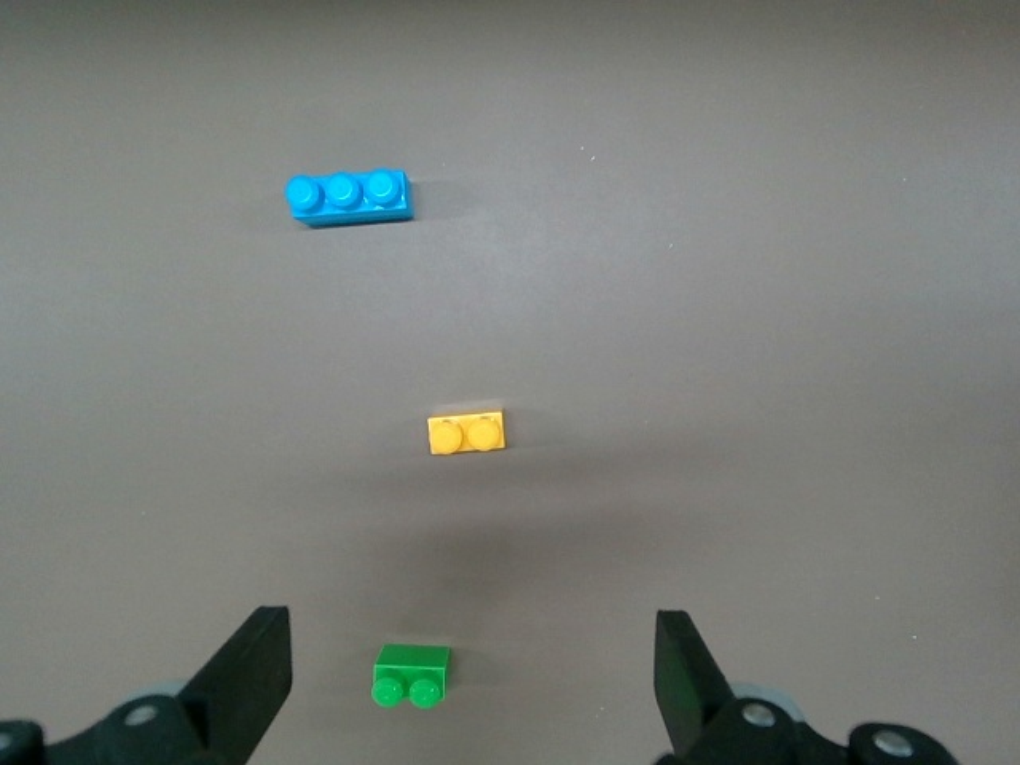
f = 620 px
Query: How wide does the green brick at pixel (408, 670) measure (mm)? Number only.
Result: 62
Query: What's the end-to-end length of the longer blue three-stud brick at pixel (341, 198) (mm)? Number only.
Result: 95
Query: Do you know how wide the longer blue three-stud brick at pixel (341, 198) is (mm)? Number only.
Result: 42
